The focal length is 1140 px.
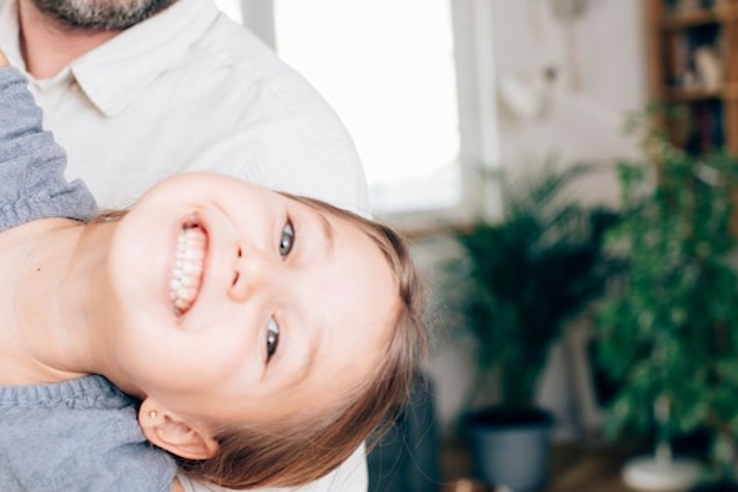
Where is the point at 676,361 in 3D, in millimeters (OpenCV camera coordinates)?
(872, 330, 3289)

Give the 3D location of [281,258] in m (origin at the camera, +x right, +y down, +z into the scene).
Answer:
(-0.07, 0.01, 0.91)

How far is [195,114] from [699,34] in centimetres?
426

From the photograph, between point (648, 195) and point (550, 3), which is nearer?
point (648, 195)

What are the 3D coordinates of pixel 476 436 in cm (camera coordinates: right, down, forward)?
(43, 76, 453)

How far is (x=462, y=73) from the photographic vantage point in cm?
526

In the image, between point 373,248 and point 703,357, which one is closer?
point 373,248

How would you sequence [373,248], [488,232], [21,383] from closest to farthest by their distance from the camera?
[21,383], [373,248], [488,232]

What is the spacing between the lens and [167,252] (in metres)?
0.80

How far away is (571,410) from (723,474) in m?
1.68

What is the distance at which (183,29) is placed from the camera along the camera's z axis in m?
1.07

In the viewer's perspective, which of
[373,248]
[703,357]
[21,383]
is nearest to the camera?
[21,383]

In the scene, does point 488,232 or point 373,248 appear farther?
point 488,232

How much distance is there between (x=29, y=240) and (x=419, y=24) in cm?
448

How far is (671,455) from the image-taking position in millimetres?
4615

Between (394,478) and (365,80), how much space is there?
1.84m

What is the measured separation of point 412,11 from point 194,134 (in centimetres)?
426

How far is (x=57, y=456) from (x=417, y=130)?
14.8 ft

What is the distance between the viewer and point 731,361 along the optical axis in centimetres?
323

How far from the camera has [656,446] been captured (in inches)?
186

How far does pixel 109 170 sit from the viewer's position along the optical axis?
1.03 metres

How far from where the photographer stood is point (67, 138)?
1041 millimetres

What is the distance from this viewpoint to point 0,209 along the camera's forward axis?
0.81 m
